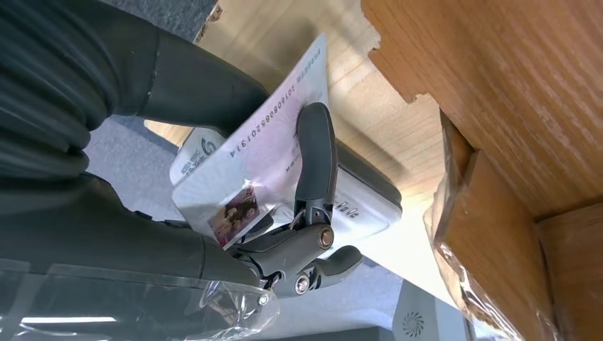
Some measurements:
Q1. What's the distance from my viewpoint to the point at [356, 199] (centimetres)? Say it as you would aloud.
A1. Sixteen centimetres.

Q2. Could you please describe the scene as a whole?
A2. A dark gripper with jointed fingers grasps a pale card bearing a row of printed digits and a small colourful picture. Behind the card are a whitish object with rounded corners and a light wooden surface, with brown wooden panels to the right. A grey floor is visible beyond the wood, and clear plastic wrapping covers part of the dark equipment at the lower left.

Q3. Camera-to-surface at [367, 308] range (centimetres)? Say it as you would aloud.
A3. Two hundred fifty-five centimetres.

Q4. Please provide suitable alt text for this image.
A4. Black robotic gripper grasping a printed card near wooden furniture.

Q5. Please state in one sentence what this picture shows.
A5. A black robotic gripper is holding a pale printed card above a light wooden surface.

